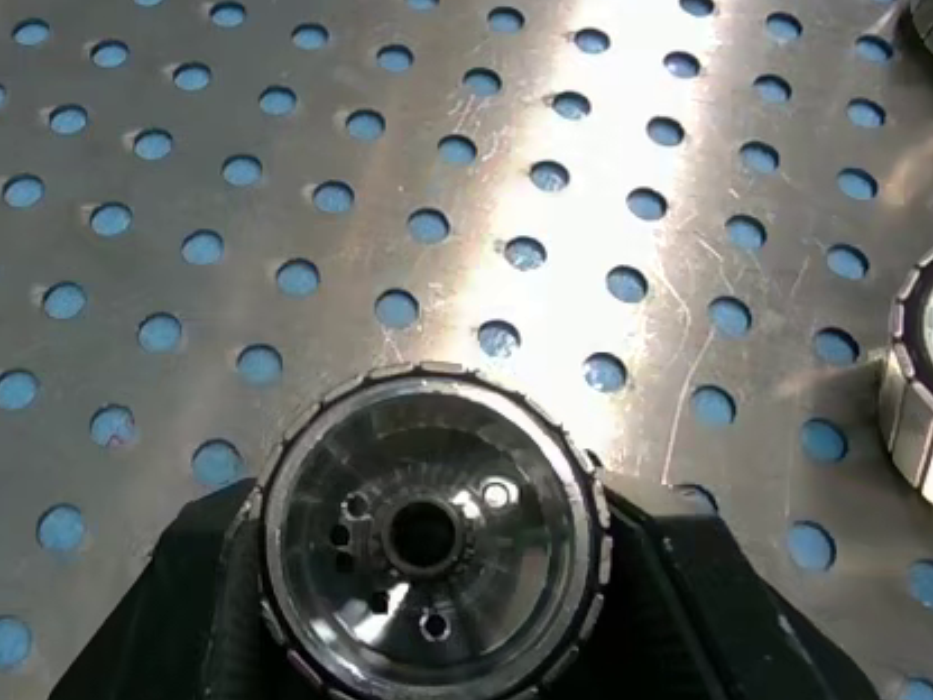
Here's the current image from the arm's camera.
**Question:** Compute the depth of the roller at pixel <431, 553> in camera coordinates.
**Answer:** 9.7 cm

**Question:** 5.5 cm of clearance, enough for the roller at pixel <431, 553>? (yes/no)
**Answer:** yes

